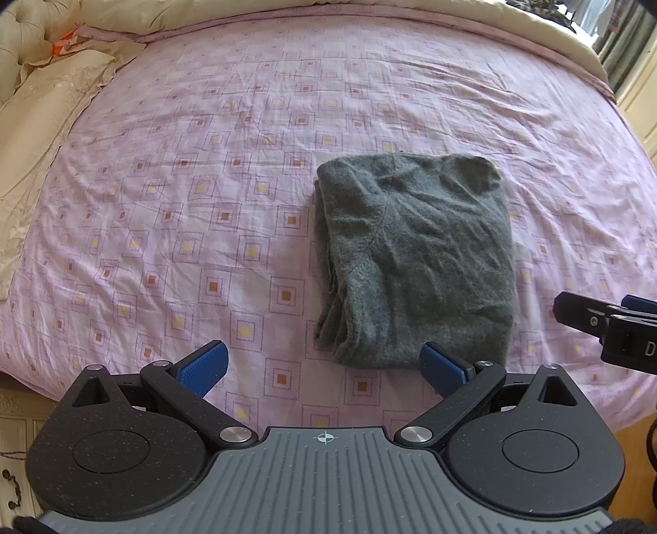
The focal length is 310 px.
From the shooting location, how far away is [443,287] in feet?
0.908

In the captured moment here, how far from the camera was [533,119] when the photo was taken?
1.371 feet

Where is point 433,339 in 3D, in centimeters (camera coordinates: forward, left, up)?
(26.5, -10.0, -6.0)

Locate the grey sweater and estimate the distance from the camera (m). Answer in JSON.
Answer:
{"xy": [414, 254], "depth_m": 0.287}

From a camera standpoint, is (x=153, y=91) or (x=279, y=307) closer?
(x=279, y=307)

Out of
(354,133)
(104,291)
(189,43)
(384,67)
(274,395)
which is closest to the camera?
(274,395)

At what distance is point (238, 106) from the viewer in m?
0.422

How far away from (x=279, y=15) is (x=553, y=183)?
0.731 metres

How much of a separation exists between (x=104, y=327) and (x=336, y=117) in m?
0.426

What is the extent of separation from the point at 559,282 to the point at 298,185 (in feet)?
1.182

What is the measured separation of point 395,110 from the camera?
0.411 meters

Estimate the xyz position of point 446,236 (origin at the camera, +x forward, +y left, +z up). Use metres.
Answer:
(0.290, -0.122, 0.038)

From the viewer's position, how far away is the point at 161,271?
326 millimetres

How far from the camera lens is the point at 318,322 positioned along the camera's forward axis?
0.993 feet

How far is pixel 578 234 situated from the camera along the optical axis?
335mm

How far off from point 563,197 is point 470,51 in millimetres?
427

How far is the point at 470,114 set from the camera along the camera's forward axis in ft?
1.373

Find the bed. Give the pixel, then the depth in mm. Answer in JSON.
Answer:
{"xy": [246, 123], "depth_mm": 407}

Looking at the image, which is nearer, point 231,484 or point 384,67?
point 231,484
